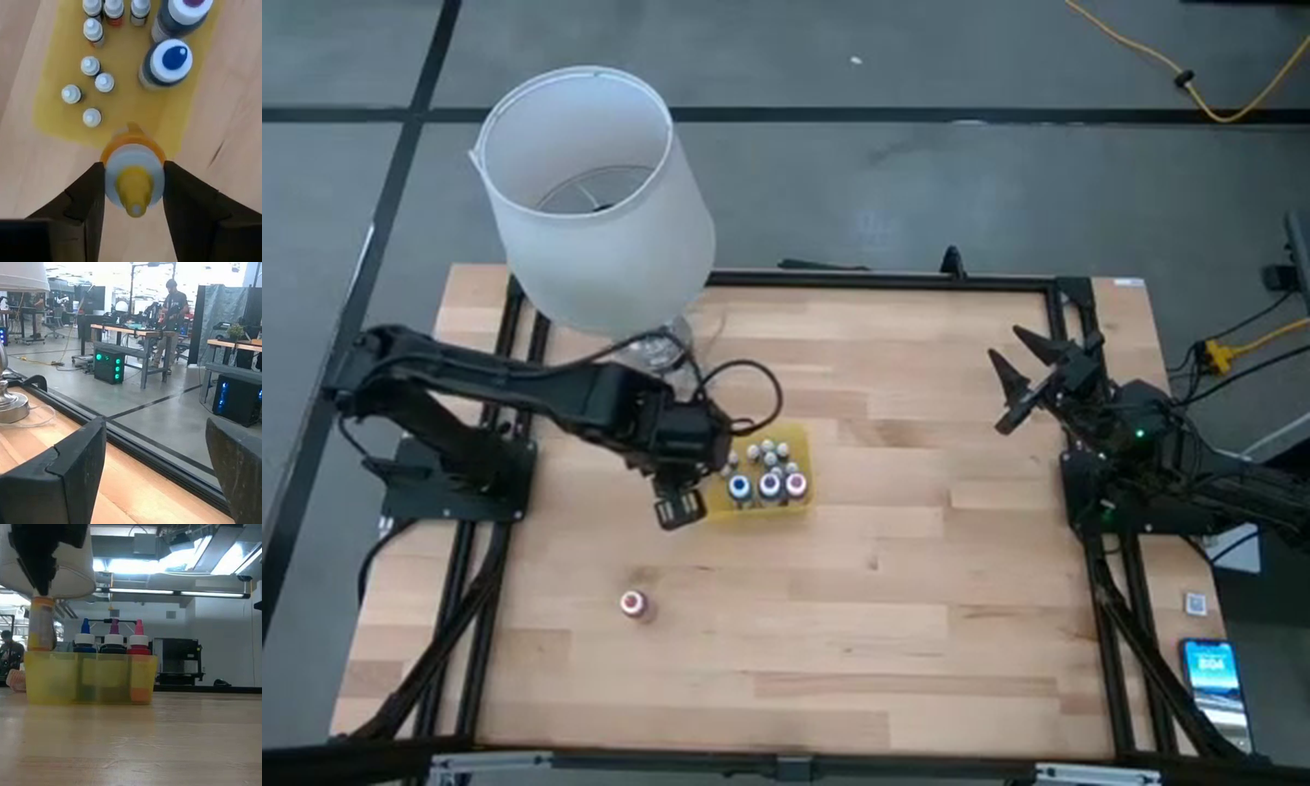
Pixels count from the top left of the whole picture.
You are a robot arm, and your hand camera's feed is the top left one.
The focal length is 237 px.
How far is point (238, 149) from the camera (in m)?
0.262
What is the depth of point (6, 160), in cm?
27.3
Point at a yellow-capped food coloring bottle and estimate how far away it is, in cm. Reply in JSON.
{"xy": [132, 175], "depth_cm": 9.3}
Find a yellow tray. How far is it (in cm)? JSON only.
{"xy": [57, 94], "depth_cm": 26.1}
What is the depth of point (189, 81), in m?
0.254
